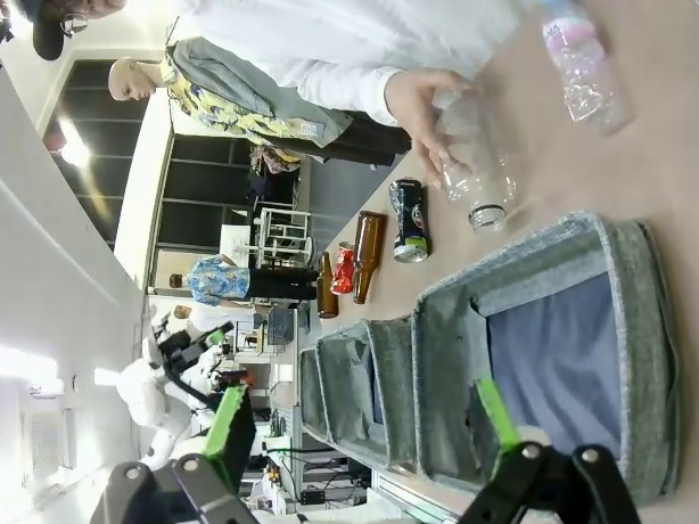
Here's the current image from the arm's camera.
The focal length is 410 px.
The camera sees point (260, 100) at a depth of 122 cm.
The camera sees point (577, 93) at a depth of 30 cm.
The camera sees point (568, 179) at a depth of 36 cm.
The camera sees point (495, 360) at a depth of 44 cm.
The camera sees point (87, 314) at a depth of 335 cm.
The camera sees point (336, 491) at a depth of 219 cm.
